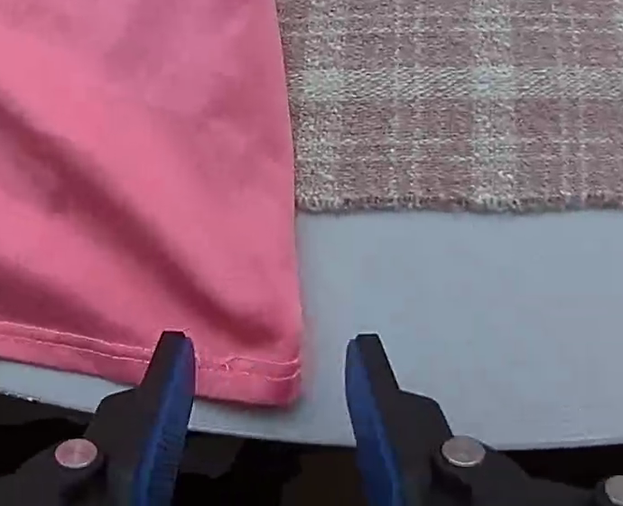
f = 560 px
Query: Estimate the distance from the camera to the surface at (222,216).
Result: 15.5 cm
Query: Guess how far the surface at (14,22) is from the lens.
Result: 16.9 cm
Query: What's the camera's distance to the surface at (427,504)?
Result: 7.3 cm
